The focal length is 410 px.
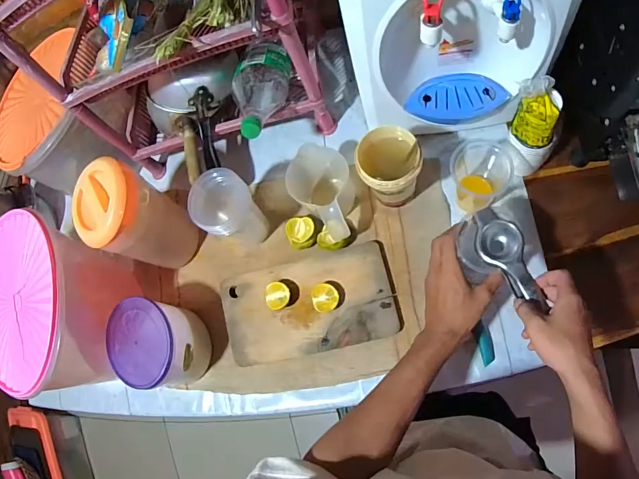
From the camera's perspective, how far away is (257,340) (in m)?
0.648

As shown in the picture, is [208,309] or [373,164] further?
[208,309]

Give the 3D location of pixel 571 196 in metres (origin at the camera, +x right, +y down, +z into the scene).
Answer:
(0.417, -0.068, 0.585)

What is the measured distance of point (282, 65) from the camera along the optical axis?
0.616 metres

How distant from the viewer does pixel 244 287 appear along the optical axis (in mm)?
681

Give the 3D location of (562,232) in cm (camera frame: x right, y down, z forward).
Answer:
(39.7, -0.7, 58.7)

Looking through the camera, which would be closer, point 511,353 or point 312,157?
point 511,353

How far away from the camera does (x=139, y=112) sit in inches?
29.22

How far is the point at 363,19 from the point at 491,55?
24.1 centimetres

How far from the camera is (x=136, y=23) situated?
1.708 feet

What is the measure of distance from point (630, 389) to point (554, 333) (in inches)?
47.55

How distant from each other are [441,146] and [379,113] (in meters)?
0.148

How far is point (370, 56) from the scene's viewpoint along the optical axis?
48.0 centimetres

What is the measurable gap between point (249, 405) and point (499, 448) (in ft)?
1.321

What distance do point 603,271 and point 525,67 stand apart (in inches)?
14.17

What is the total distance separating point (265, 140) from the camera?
2.476ft

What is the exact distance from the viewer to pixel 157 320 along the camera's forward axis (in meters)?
0.569

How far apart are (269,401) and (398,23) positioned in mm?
593

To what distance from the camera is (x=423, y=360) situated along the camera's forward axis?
45.4 cm

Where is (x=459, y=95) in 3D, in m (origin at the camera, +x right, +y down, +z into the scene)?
(0.216, -0.228, 0.588)
